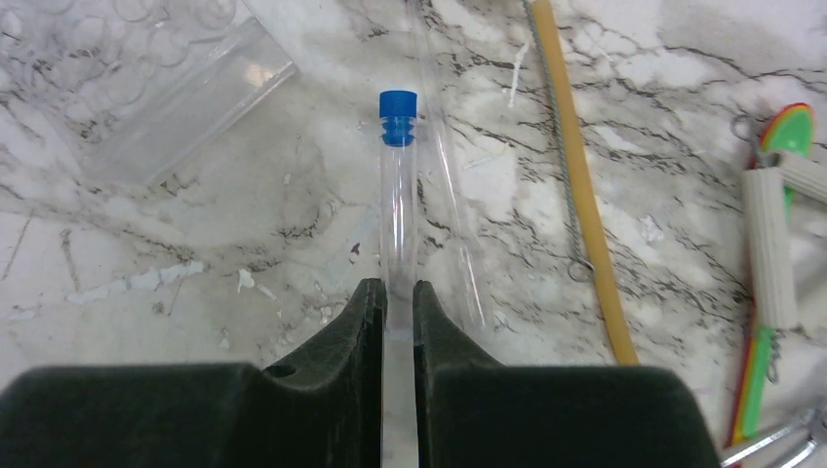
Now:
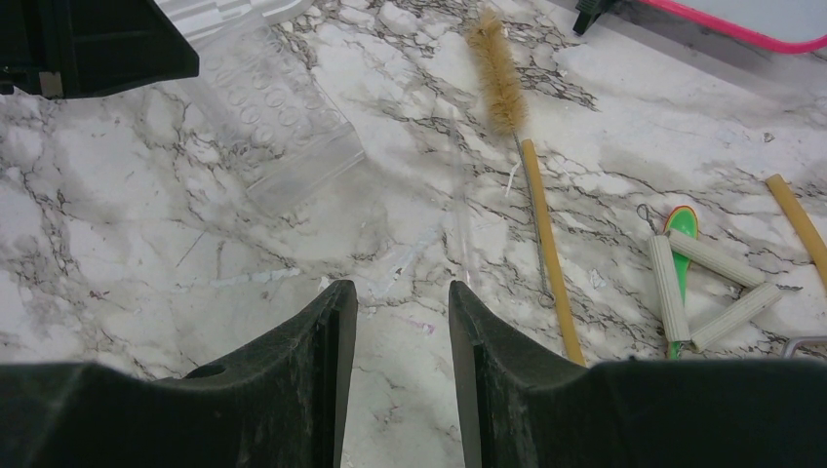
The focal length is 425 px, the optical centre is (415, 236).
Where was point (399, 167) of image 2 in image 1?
[329, 69]
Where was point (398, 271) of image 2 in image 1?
[355, 249]
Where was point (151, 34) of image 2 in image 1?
moved
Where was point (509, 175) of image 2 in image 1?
[513, 67]
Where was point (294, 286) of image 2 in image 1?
[200, 289]
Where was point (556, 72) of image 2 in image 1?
out of view
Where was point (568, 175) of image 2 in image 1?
[607, 58]
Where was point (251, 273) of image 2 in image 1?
[127, 276]
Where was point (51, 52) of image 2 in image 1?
out of view
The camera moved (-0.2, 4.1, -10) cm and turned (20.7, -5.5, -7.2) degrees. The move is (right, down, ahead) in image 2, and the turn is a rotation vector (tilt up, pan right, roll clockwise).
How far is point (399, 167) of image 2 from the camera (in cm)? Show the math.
Same point in image 1: (329, 69)
Lens distortion: small
Without the rotation = (329, 69) rotated by (-20.7, 5.5, 7.2) degrees = (386, 225)
Parallax in y = 225 - 167 = 58 px
Pixels from centre = 225 - 236 = -11 px
Depth = (focal length * move down - pixels from centre * move ahead) / parallax = (425 * 4.1 - (-11) * (-10)) / 58 = (1742.5 - 110) / 58 = 1632.5 / 58 = 28.1 cm
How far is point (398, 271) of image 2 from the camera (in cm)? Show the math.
Same point in image 1: (355, 249)
Lens distortion: small
Without the rotation = (355, 249) rotated by (-20.7, 5.5, 7.2) degrees = (382, 405)
Parallax in y = 405 - 271 = 134 px
Pixels from centre = 405 - 236 = 169 px
Depth = (focal length * move down - pixels from centre * move ahead) / parallax = (425 * 4.1 - 169 * (-10)) / 134 = (1742.5 - (-1690)) / 134 = 3432.5 / 134 = 25.6 cm
